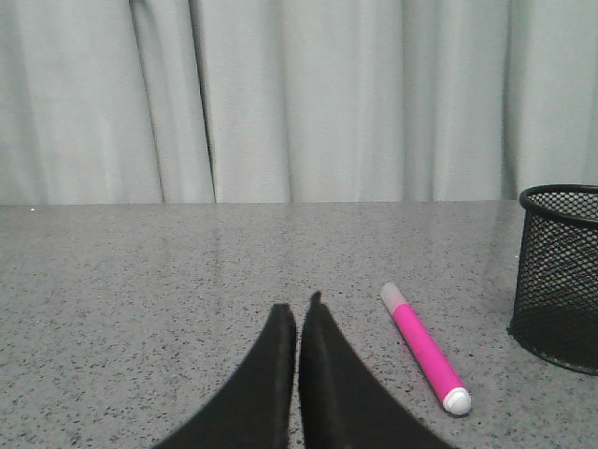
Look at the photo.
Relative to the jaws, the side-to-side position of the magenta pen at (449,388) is eight centimetres right.
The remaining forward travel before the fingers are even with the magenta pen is ten centimetres.
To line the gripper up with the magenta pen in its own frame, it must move eleven centimetres down.
